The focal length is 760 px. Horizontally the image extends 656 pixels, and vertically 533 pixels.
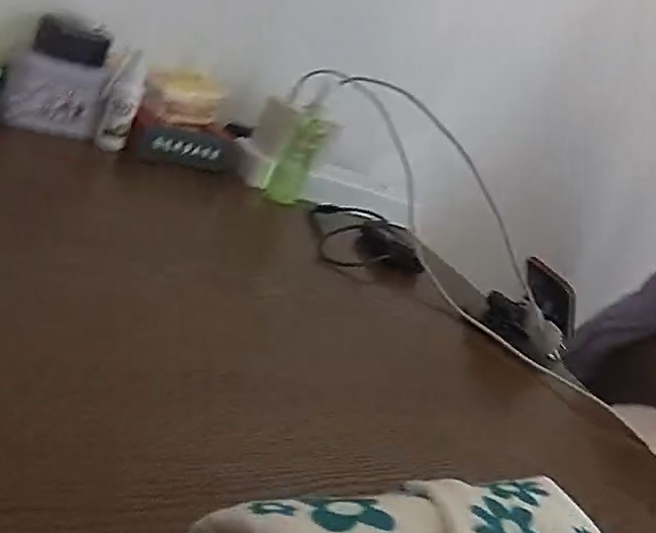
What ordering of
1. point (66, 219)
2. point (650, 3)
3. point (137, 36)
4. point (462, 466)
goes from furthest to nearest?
point (650, 3)
point (137, 36)
point (66, 219)
point (462, 466)

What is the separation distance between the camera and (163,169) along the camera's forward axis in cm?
67.3

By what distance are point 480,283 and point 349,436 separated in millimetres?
798

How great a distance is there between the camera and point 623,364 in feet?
3.311

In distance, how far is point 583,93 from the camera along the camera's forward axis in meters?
1.047

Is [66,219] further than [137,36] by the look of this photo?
No

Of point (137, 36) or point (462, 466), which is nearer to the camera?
point (462, 466)

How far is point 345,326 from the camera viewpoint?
0.516 meters

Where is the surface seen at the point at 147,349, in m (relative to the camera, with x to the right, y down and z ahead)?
(-0.092, 0.040, 0.376)

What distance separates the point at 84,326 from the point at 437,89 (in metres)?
0.670

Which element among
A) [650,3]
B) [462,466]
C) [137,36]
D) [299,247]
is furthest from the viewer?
[650,3]

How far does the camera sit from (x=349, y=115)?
0.893 meters

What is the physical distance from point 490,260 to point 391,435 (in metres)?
0.771

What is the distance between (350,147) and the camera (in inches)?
36.18

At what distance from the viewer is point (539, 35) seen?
956 mm

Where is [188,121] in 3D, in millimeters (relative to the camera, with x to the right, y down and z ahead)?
(-135, -145, 724)

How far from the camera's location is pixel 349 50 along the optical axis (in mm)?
848

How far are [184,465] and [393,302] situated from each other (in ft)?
1.084

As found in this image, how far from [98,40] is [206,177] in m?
0.167

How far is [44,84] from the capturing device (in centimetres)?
62.7

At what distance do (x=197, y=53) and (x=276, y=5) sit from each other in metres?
0.098

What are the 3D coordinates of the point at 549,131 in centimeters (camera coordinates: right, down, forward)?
(31.6, -20.5, 105.5)

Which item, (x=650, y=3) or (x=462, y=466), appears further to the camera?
(x=650, y=3)
